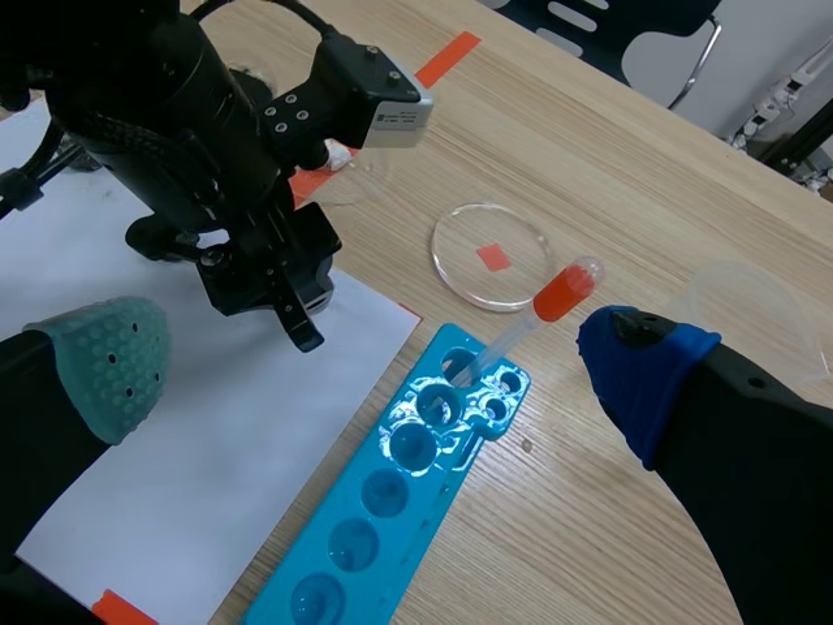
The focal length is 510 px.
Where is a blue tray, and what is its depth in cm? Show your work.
Location: (417, 449)
Endpoints: (345, 470), (435, 532)
Apparent span = √((435 - 345)² + (532 - 470)²) = 109 px
Actual span ≈ 5.5 cm
Depth = focal length · actual span / apparent span = 510 · 5.5 / 109 = 25.7 cm
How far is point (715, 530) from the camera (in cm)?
8.1
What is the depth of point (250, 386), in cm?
28.0
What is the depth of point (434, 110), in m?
0.44
